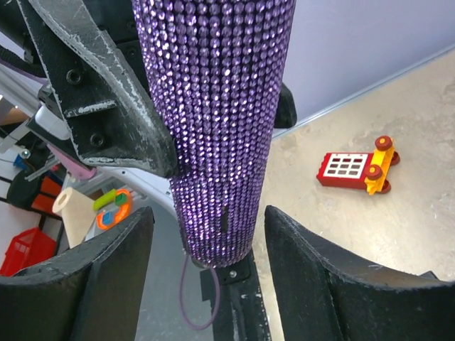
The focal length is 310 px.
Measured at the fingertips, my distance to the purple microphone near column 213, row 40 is 9.6 cm.
